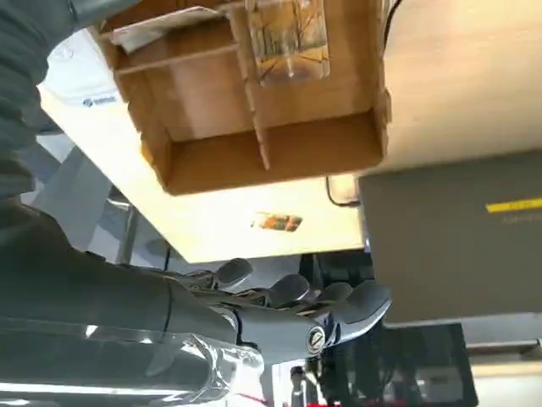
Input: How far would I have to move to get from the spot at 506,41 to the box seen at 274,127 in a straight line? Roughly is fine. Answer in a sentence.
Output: A straight line from the spot at 506,41 to the box seen at 274,127 would be 216 millimeters long.
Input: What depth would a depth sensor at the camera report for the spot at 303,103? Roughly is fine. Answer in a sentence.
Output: The depth of the spot at 303,103 is 319 millimeters.
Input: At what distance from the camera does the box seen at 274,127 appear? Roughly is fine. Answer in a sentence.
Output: The range from the camera to the box seen at 274,127 is 335 millimeters.
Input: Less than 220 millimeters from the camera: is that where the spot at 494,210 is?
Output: No
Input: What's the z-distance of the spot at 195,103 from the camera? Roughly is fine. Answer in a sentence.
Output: The spot at 195,103 appears at a camera distance of 325 millimeters.
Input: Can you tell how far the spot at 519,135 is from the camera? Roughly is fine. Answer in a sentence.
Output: Looking through the camera, the spot at 519,135 is about 419 millimeters away.
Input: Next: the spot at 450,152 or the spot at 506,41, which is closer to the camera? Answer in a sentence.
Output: In this photo, of the spot at 450,152 and the spot at 506,41, the one closer to the camera is the spot at 506,41.
